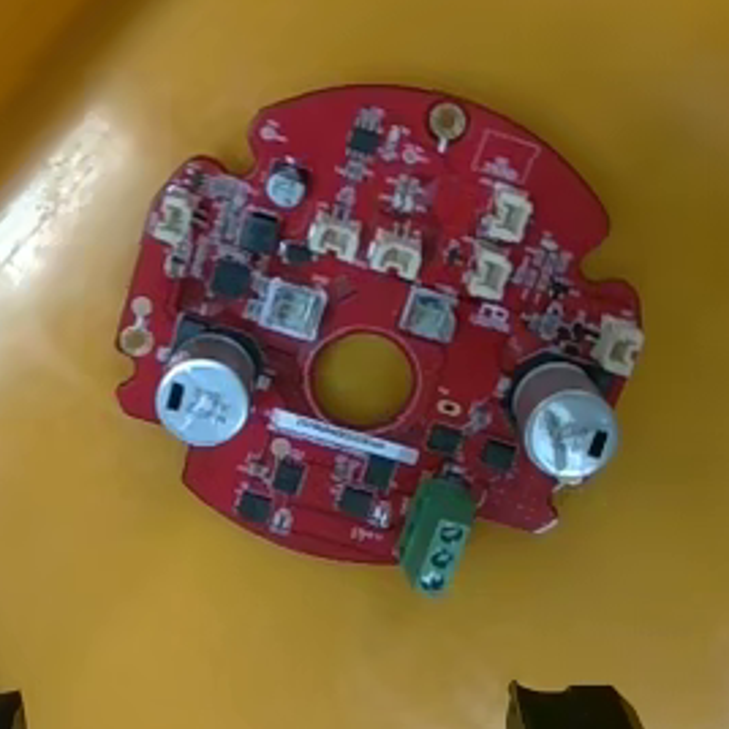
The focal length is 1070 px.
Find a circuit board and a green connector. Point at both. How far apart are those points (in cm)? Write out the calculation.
Circuit board: at (471, 248), depth ≈ 19.1 cm
Green connector: at (439, 520), depth ≈ 18.9 cm
Difference across the image ≈ 4.8 cm
Depth difference = 19.1 - 18.9 = 0.2 cm
Total distance = sqrt(difference across the image^2 + depth difference^2) = sqrt(4.8^2 + 0.2^2) = 4.8 cm
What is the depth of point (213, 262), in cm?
19.4
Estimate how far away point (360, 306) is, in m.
0.19
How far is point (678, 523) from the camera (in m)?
0.21
